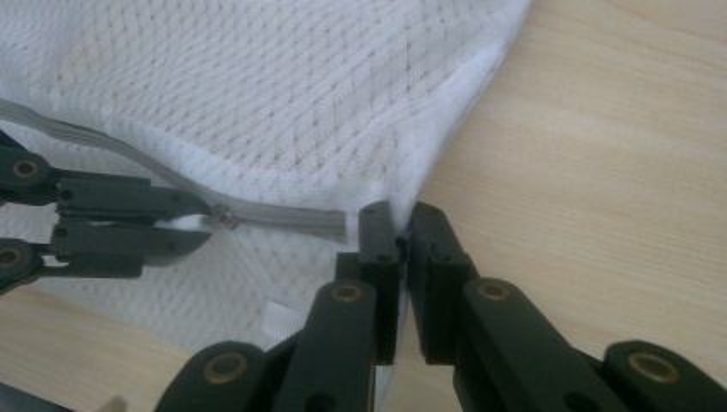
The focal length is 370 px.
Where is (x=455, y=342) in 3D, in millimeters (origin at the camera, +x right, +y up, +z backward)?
(18, -27, -74)

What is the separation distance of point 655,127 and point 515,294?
0.13 metres

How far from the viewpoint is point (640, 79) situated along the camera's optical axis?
15.1 cm

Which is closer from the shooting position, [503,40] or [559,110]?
[503,40]

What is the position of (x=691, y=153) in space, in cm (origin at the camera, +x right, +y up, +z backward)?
(13.3, 2.1, -15.0)

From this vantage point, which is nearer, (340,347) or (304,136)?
(340,347)

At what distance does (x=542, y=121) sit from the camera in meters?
0.16

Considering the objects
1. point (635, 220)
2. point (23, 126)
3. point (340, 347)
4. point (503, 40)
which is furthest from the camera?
point (23, 126)

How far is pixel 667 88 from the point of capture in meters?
0.15

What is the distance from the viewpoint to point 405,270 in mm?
94

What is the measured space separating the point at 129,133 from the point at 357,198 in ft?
0.38

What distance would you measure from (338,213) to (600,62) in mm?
125

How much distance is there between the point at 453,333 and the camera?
75mm

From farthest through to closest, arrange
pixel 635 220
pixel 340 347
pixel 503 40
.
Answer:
pixel 635 220
pixel 503 40
pixel 340 347

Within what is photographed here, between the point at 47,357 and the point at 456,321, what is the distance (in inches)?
9.11

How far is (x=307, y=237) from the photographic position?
0.498 ft

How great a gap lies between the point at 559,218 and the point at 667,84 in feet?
0.22

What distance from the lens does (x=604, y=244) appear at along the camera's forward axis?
155 millimetres

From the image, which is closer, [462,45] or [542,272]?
[462,45]

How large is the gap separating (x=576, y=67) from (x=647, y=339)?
0.383 ft

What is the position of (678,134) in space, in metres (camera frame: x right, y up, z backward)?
(0.128, 0.029, -0.150)

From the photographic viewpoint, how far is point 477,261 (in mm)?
163

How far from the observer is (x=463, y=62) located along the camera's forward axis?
0.13 metres
